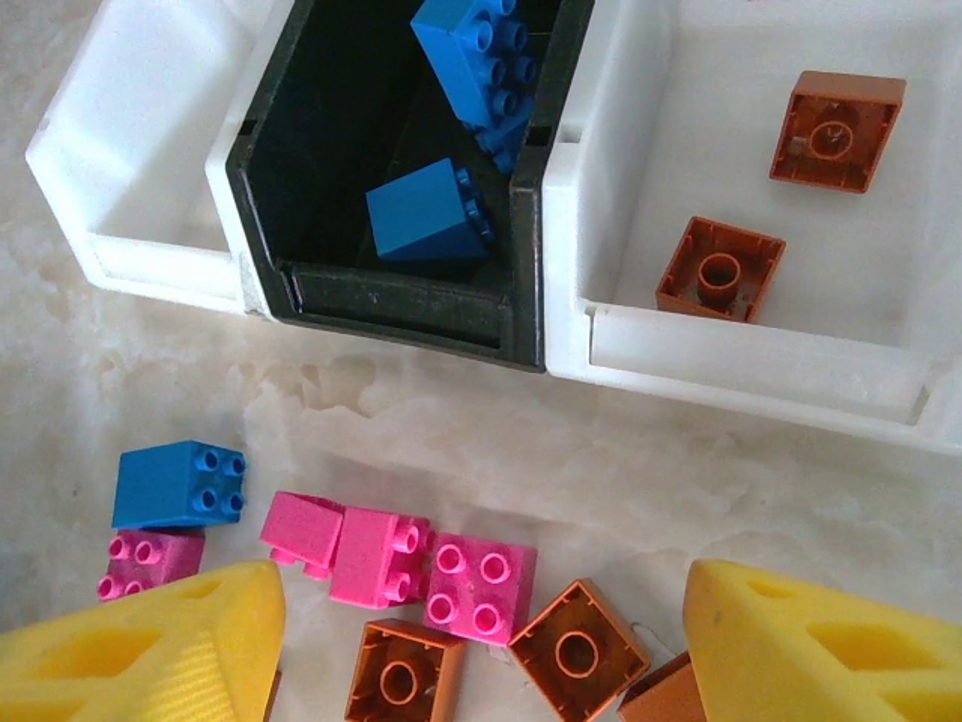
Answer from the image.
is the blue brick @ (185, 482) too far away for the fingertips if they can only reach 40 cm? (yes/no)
No.
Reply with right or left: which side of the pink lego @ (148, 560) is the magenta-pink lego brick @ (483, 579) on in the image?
Right.
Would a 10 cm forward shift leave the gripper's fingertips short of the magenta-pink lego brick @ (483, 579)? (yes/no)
No.
